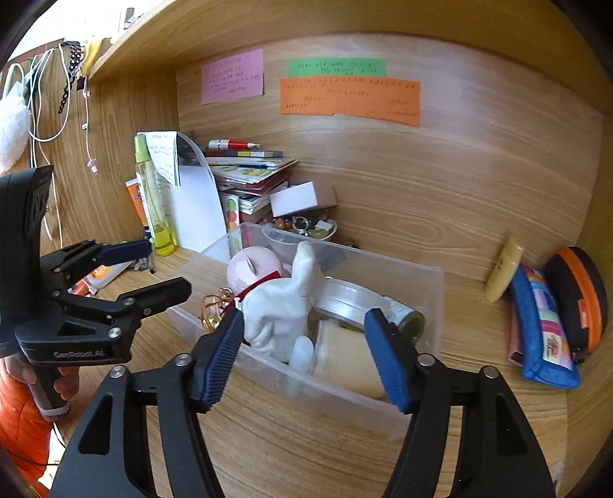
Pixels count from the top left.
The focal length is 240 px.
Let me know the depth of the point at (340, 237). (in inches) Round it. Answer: Around 15 in.
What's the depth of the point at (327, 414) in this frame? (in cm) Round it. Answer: Around 17 cm.
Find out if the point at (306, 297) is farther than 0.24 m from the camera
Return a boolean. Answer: False
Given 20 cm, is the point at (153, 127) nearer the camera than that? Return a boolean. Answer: False
